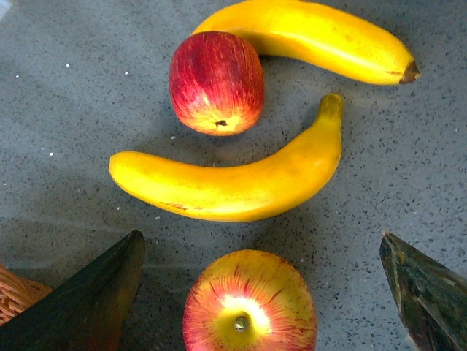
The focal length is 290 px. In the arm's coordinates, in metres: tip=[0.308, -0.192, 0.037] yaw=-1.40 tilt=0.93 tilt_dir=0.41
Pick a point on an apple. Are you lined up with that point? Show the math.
Apple: pixel (249, 303)
Where the gripper would land if lowered vertically: (282, 259)
Offset right in the image ≈ -0.016 m
Offset up in the image ≈ -0.022 m
Image right, in the arm's axes = (cos(yaw), sin(yaw)) = (cos(-1.40), sin(-1.40)) = (0.170, -0.985)
Image up, in the arm's axes = (-sin(yaw), cos(yaw)) = (0.985, 0.170)
Move = offset right · image right + offset up · image up = -0.016 · (0.170, -0.985) + (-0.022) · (0.985, 0.170) = (-0.024, 0.012) m
Goal = tip + move = (0.308, -0.192) + (-0.024, 0.012) = (0.284, -0.180) m
Length of the move = √((-0.024)² + 0.012²) = 0.027 m
Lined up (within 0.02 m)? 0.027 ≥ 0.02, so no
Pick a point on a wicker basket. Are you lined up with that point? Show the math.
Wicker basket: pixel (20, 292)
Where the gripper would land if lowered vertically: (282, 259)
Offset right in the image ≈ -0.154 m
Offset up in the image ≈ -0.019 m
Image right, in the arm's axes = (cos(yaw), sin(yaw)) = (cos(-1.40), sin(-1.40)) = (0.170, -0.985)
Image up, in the arm's axes = (-sin(yaw), cos(yaw)) = (0.985, 0.170)
Move = offset right · image right + offset up · image up = -0.154 · (0.170, -0.985) + (-0.019) · (0.985, 0.170) = (-0.045, 0.148) m
Goal = tip + move = (0.308, -0.192) + (-0.045, 0.148) = (0.263, -0.044) m
Length of the move = √((-0.045)² + 0.148²) = 0.155 m
Lined up (within 0.02 m)? 0.155 ≥ 0.02, so no
